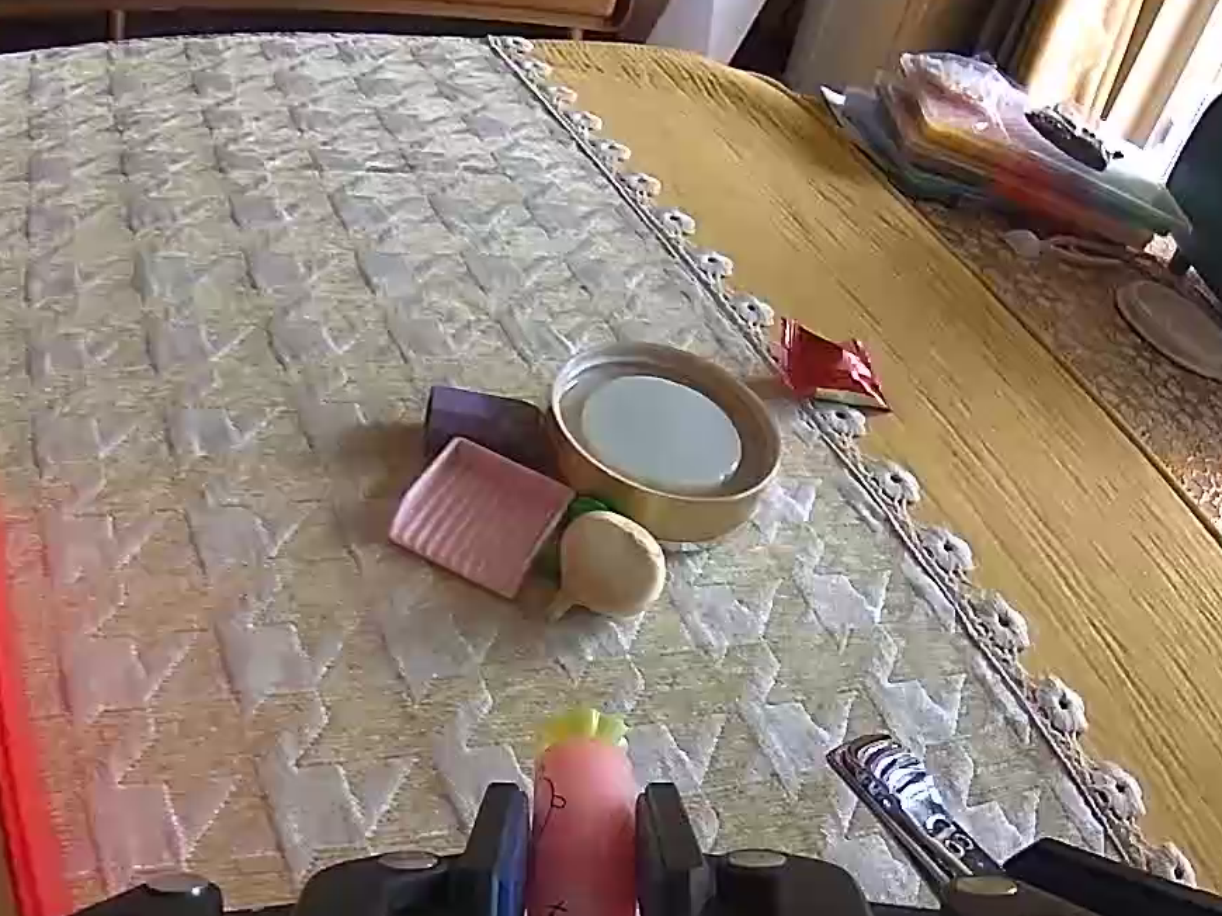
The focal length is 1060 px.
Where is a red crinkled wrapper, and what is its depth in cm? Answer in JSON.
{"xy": [826, 368], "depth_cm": 39.0}
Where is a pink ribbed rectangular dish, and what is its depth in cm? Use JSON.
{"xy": [482, 516], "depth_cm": 31.2}
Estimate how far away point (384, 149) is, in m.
0.464
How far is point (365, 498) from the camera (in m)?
0.314
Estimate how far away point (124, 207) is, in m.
0.392
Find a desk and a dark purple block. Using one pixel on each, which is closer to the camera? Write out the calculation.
Desk: at (1083, 495), depth ~ 41.0 cm
Dark purple block: at (482, 424), depth ~ 32.6 cm
Comparison: 32.6 < 41.0
Answer: dark purple block
